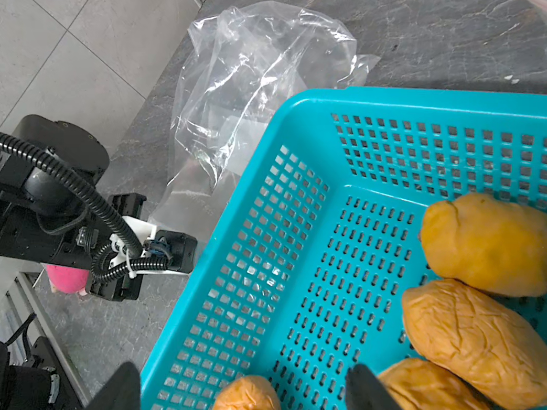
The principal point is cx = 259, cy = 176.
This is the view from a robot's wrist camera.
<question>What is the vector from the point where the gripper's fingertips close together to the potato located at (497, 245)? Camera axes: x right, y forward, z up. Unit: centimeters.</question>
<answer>15.6, 12.5, 1.1</answer>
